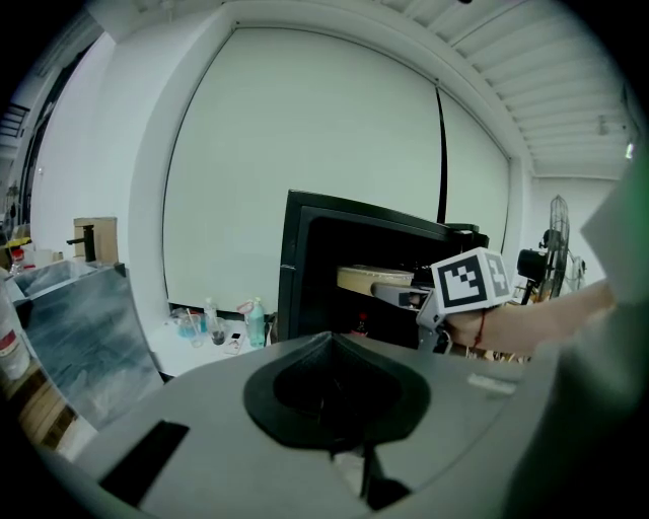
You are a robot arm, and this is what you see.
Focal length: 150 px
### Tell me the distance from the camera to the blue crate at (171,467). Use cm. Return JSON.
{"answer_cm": null}

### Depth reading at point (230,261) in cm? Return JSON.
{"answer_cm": 70.2}

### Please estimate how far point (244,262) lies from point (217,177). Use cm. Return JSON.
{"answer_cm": 45.2}

